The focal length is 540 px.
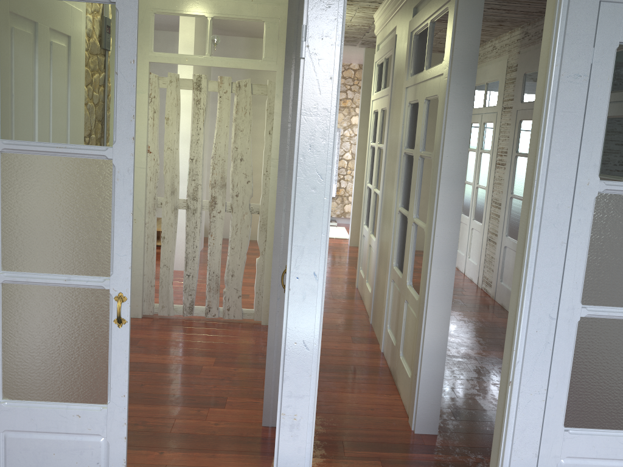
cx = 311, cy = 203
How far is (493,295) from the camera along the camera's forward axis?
237 inches

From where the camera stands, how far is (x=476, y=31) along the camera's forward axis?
2860 millimetres

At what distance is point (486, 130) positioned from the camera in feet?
21.7

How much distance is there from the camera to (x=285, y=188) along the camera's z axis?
2.94 meters

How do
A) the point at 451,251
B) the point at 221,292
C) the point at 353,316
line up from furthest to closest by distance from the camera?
the point at 221,292
the point at 353,316
the point at 451,251

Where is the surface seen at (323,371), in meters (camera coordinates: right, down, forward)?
(0.09, 1.22, 3.90)

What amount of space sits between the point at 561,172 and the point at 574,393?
79cm

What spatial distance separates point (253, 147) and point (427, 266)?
5.35m

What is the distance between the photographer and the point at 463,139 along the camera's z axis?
2.94 m

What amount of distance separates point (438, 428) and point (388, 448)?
1.36 ft

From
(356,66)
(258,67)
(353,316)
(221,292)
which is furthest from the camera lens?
(356,66)

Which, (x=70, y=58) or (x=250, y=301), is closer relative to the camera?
(x=70, y=58)

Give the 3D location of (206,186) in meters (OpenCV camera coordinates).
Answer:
(-1.58, -0.26, 8.12)

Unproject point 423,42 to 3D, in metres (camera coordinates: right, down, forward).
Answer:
(0.84, -1.20, 4.03)

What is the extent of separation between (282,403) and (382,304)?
8.83ft

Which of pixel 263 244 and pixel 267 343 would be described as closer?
pixel 267 343

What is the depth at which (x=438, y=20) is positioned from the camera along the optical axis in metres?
5.80

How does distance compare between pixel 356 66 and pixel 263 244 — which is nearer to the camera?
pixel 263 244

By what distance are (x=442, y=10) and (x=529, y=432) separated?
232 centimetres

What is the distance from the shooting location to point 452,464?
2886 mm

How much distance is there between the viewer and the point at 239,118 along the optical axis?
178 inches

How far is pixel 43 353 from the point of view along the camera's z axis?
1.82 meters

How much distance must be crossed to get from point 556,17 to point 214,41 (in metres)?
5.65
